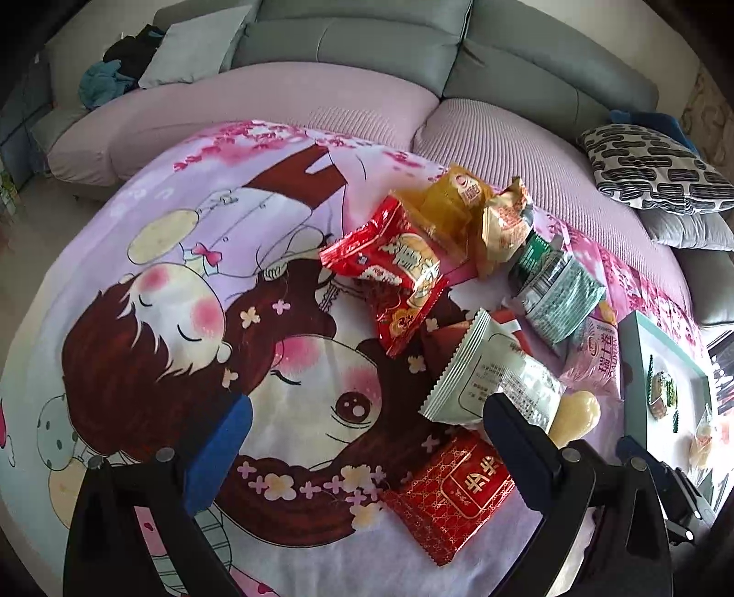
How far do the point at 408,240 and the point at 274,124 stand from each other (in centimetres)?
31.1

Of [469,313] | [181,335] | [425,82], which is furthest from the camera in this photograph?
[425,82]

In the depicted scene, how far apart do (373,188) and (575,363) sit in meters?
0.228

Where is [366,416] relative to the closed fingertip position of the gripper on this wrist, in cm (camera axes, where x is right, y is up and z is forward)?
(0.0, -2.1, 2.1)

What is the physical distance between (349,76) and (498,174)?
492mm

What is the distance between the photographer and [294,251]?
192 mm

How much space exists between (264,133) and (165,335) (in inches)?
11.13

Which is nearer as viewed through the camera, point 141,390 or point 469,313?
point 141,390

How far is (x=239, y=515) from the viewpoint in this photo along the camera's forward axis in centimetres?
11.1

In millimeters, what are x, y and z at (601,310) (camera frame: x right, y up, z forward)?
(200, 5, 178)

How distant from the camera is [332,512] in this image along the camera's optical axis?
0.397 ft

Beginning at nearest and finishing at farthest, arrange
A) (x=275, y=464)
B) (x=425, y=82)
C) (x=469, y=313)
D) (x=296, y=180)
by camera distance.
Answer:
(x=275, y=464), (x=469, y=313), (x=296, y=180), (x=425, y=82)

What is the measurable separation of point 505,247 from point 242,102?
53.2 centimetres

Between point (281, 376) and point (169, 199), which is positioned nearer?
point (281, 376)

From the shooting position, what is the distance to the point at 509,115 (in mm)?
549

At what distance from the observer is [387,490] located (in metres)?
0.127

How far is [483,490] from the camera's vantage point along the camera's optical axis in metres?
0.127

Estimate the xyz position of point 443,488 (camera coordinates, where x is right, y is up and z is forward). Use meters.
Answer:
(0.041, -0.092, 0.125)

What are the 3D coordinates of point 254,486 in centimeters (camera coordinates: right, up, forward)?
(-5.9, -9.0, 12.1)

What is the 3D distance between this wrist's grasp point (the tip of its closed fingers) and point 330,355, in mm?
42

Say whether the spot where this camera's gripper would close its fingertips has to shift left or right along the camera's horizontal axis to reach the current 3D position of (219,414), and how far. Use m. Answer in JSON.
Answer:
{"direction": "left", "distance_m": 0.049}

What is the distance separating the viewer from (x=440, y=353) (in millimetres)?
172

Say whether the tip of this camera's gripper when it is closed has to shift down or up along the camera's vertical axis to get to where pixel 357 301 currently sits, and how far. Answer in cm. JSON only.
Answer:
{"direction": "up", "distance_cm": 4.4}

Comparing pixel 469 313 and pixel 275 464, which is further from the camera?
pixel 469 313

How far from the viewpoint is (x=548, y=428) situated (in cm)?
12.9

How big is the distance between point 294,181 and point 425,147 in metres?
0.262

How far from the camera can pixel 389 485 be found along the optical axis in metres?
0.133
